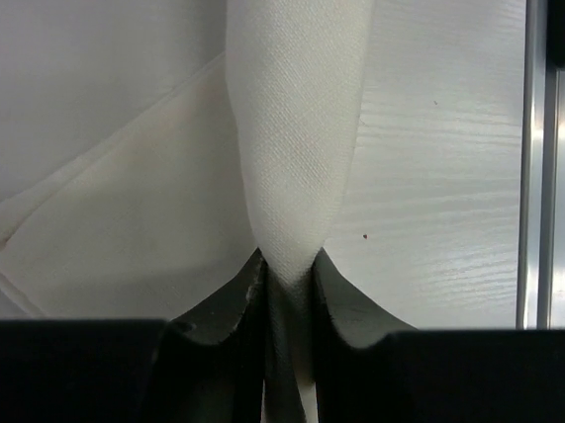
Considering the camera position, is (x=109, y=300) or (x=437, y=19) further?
(x=437, y=19)

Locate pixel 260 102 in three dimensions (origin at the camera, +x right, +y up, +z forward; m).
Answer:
(-0.007, 0.035, 0.124)

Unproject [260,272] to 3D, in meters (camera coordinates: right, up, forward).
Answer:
(-0.006, -0.018, 0.115)

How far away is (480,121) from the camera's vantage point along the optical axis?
187mm

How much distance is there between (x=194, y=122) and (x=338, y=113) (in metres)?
0.056

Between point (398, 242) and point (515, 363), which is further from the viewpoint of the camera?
point (398, 242)

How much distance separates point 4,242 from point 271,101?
10.2cm

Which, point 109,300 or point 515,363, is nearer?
point 515,363

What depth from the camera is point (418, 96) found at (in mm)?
176

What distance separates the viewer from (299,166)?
12.4cm

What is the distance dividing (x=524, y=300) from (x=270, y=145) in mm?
170

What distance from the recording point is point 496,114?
0.190 meters

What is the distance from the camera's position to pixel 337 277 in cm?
11.0

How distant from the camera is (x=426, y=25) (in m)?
0.174

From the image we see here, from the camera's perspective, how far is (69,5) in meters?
0.132

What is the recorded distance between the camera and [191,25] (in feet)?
0.474

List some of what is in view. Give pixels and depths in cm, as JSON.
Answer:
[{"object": "napkin", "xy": [302, 115], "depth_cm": 12.4}, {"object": "table", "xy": [444, 165], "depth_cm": 18.3}, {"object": "rail", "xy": [554, 144], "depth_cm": 20.1}]

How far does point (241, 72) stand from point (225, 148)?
33 millimetres
